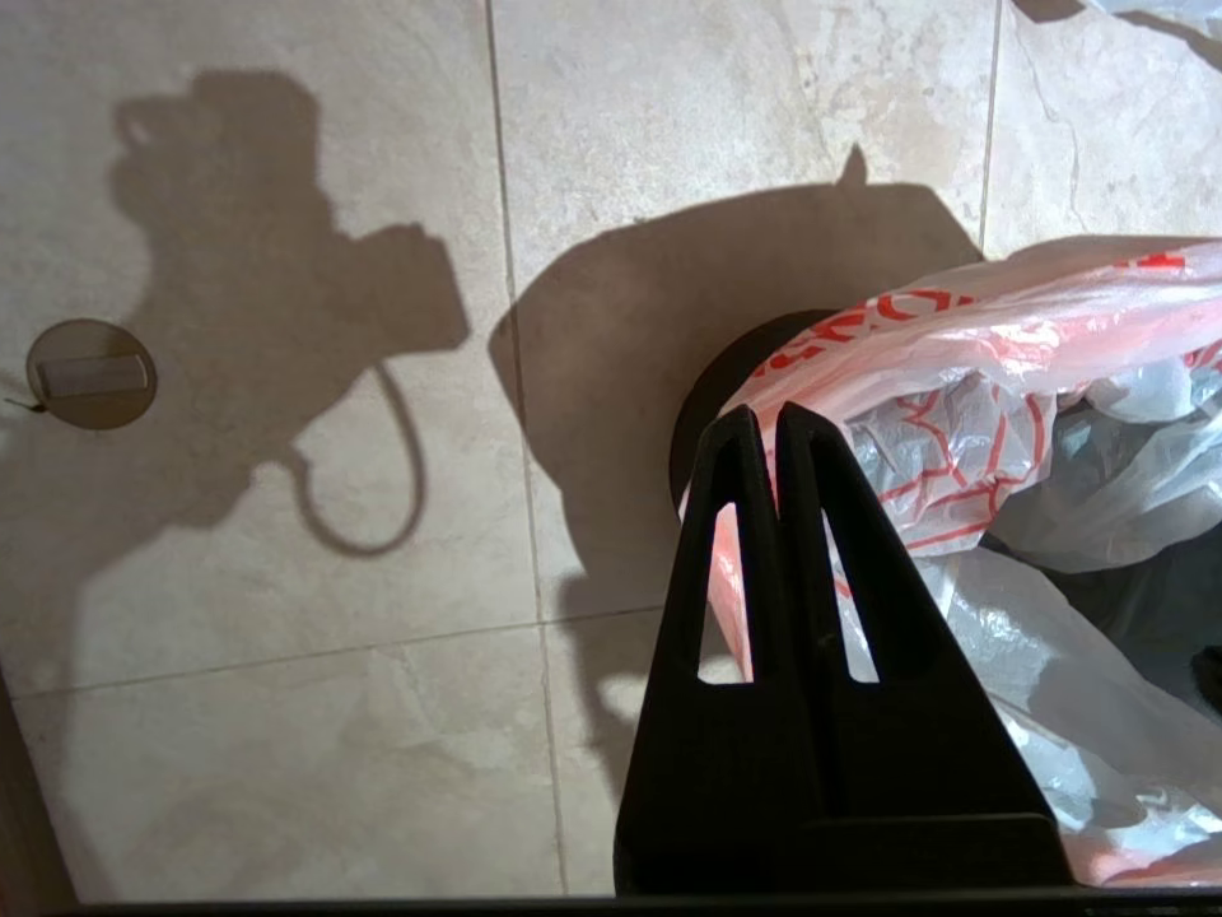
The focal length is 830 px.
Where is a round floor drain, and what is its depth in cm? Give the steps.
Position in the image: (91, 371)
Opposite edges: (91, 319), (91, 429)
Size in pixels = 429 − 319 = 110 px
Physical size ≈ 5.9 cm
Depth = focal length × physical size ÷ size in pixels = 830 × 5.9 ÷ 110 = 44.5 cm
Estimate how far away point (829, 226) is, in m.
0.513
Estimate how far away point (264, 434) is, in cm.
46.7
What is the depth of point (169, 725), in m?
0.504
